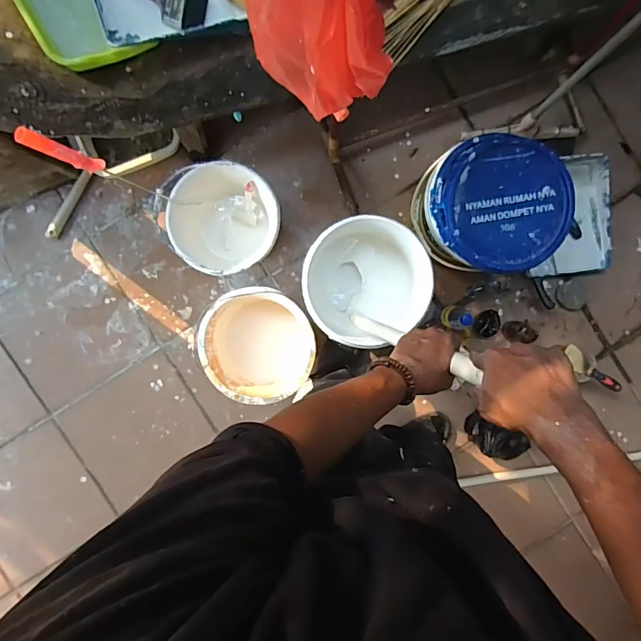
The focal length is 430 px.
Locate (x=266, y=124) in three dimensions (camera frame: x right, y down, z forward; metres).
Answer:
(-0.162, -0.594, 1.277)

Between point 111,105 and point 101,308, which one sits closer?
point 111,105

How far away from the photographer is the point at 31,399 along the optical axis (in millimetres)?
1349

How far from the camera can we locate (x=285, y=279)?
1312mm

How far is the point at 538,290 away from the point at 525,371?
989 mm

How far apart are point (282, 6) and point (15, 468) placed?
1477 mm

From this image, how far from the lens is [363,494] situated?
414 mm

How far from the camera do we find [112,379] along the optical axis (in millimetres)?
1334

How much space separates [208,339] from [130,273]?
1.326 ft

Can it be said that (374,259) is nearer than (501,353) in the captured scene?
No

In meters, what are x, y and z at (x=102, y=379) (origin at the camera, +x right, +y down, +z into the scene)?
(-0.662, 0.177, 1.330)

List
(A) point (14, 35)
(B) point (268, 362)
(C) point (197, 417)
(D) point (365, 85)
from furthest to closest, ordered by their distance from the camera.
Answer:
(C) point (197, 417), (B) point (268, 362), (A) point (14, 35), (D) point (365, 85)

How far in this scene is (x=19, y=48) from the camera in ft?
2.825

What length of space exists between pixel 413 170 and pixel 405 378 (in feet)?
3.114

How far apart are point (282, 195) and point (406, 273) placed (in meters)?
0.437

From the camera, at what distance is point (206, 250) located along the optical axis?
1295mm

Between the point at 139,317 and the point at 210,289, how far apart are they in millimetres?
226

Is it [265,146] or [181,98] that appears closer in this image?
[181,98]

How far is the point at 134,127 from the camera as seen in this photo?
1.000 m

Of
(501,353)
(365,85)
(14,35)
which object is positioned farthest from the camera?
(14,35)

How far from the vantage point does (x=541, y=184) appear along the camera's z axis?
37.13 inches

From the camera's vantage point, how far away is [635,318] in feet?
4.334

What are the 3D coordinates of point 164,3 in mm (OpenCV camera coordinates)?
(-322, -656, 870)
